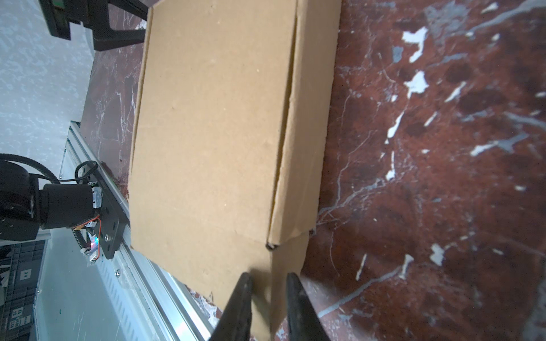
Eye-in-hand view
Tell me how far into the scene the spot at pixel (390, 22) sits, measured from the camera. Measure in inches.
4.3 inches
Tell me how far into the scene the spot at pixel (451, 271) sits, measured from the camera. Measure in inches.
3.5 inches
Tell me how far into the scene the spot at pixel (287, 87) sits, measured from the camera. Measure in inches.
3.5 inches
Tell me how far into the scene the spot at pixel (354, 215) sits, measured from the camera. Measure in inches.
4.5 inches
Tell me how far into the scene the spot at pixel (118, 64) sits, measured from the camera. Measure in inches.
13.5 inches
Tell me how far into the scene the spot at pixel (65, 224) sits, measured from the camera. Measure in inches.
11.1 inches
